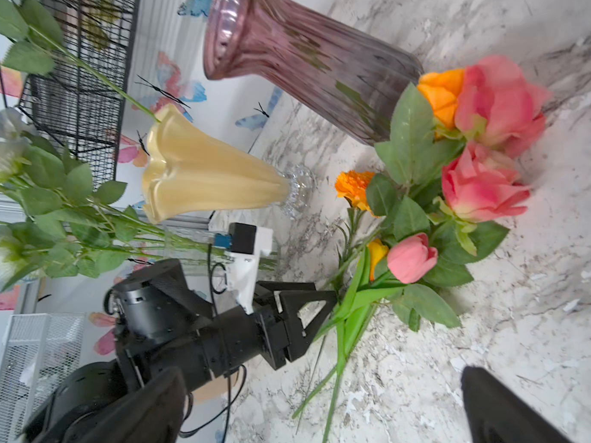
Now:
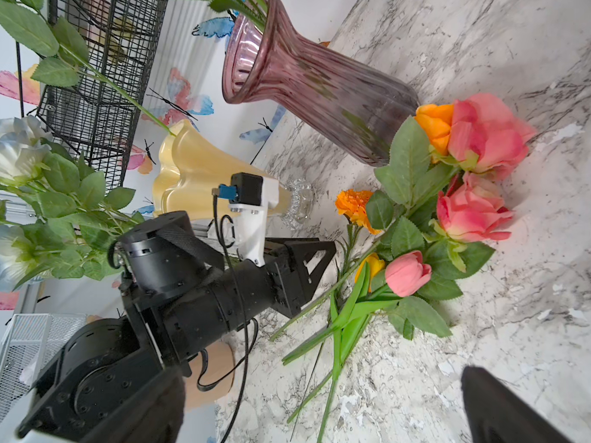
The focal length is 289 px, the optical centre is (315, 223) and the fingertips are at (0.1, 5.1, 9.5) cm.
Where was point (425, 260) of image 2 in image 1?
[432, 243]
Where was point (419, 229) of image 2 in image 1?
[425, 211]
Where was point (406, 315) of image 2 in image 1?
[412, 304]
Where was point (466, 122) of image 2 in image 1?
[472, 86]
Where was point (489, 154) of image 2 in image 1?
[498, 119]
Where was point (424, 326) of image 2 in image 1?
[432, 317]
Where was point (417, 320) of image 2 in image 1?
[424, 310]
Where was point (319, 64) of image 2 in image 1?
[310, 31]
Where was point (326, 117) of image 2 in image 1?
[320, 92]
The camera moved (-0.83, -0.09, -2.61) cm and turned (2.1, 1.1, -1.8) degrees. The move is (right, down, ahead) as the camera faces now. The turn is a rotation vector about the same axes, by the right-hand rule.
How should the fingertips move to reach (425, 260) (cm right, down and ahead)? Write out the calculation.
In image 1: (432, 243)
Lens distortion: small
Without the rotation = (432, 243) rotated by (-2.1, -1.1, 1.8) degrees = (425, 257)
Parallax in y = 257 - 260 = -3 px, too small to triangulate
Estimated depth ≈ 29.3 cm
Right of the camera ≈ 11.2 cm
Down from the camera ≈ 3.5 cm
Offset = (right, down, depth) - fingertips = (11.2, 3.5, 29.3) - (0.1, 5.1, 9.5) = (11.1, -1.6, 19.8) cm
Between the fingers? no
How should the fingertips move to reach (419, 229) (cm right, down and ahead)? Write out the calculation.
In image 1: (425, 211)
Lens distortion: small
Without the rotation = (425, 211) rotated by (-2.1, -1.1, 1.8) degrees = (419, 225)
Parallax in y = 225 - 229 = -4 px, too small to triangulate
Estimated depth ≈ 30.3 cm
Right of the camera = (x - centre x) × depth / focal length = (419 - 315) × 30.3 / 289 = 10.9 cm
Down from the camera = (y - centre y) × depth / focal length = (229 - 223) × 30.3 / 289 = 0.6 cm
Offset = (right, down, depth) - fingertips = (10.9, 0.6, 30.3) - (0.1, 5.1, 9.5) = (10.8, -4.5, 20.8) cm
Between the fingers? no
